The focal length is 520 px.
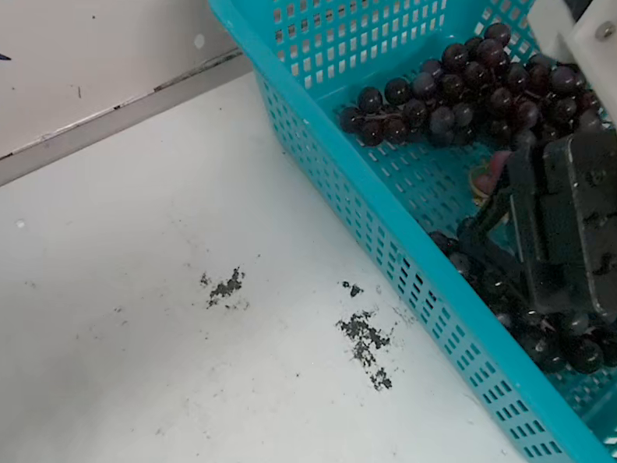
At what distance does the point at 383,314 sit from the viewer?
0.328 m

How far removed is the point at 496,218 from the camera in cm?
26.4

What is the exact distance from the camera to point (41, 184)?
1.157 feet

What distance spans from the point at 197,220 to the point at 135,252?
44mm

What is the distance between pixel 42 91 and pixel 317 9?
0.200 meters

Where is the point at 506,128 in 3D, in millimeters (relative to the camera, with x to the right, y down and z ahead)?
(142, -69, 373)

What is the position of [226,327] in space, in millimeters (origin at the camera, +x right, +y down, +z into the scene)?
(-49, 54, 315)

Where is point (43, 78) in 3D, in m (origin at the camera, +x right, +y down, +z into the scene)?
(-0.183, -0.099, 0.370)

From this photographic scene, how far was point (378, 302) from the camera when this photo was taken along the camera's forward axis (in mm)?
332

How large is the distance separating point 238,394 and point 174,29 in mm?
266

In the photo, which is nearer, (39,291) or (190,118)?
(39,291)

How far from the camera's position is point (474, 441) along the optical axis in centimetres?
29.4

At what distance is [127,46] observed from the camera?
0.394 meters

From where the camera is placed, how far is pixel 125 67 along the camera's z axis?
1.322 feet

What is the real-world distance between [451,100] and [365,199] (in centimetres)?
17.0

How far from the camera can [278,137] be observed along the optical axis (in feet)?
1.254

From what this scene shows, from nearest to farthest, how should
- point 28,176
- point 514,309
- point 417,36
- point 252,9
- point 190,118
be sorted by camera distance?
point 514,309 < point 252,9 < point 28,176 < point 190,118 < point 417,36

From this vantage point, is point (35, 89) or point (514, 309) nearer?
point (514, 309)

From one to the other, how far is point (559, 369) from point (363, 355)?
0.116 m

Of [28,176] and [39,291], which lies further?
[28,176]

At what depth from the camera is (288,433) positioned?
0.288 meters

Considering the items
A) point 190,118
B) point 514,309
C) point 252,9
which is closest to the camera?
point 514,309

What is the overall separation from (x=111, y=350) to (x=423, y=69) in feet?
0.897
